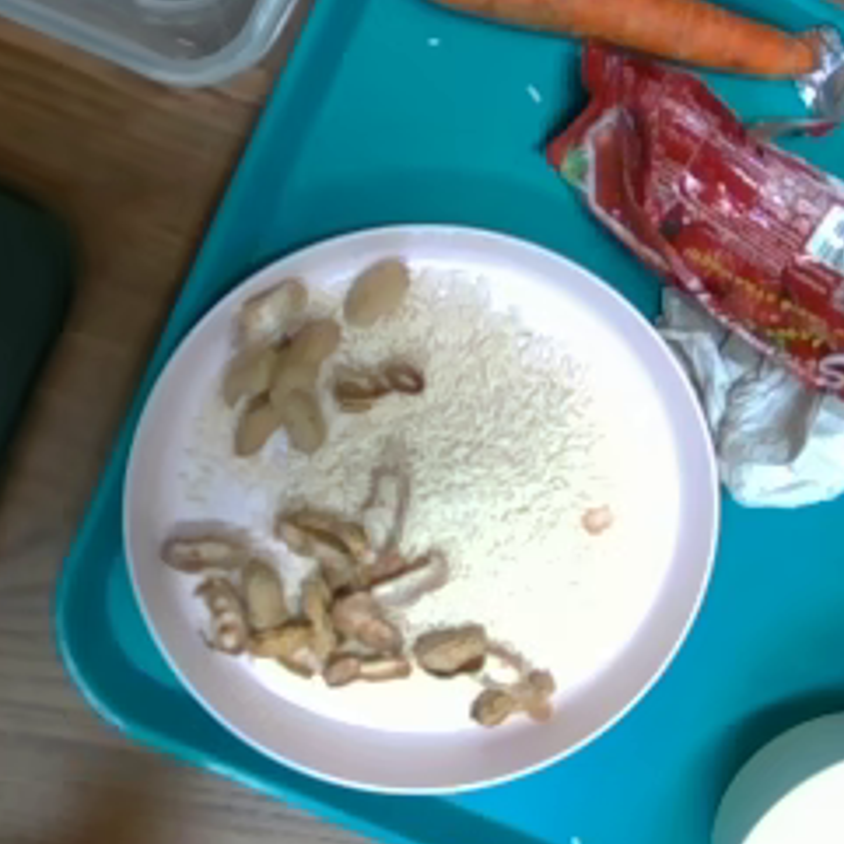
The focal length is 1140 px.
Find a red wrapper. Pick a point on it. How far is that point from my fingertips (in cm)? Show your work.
Where the fingertips would meet: at (390, 807), depth ~ 9.5 cm
Red wrapper: at (754, 229), depth ~ 34.6 cm
Ahead = object depth - fingertip depth = 34.6 - 9.5 = 25.1 cm
Right of the fingertips ~ 10.8 cm
Down from the fingertips ~ -8.7 cm
Distance = sqrt(ahead**2 + right**2 + down**2) = sqrt(25.1**2 + 10.8**2 + (-8.7)**2) = 28.7 cm
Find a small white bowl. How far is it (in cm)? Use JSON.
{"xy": [831, 810], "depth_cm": 39.8}
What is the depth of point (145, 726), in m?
0.374
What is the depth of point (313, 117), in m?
0.347
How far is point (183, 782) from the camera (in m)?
0.397
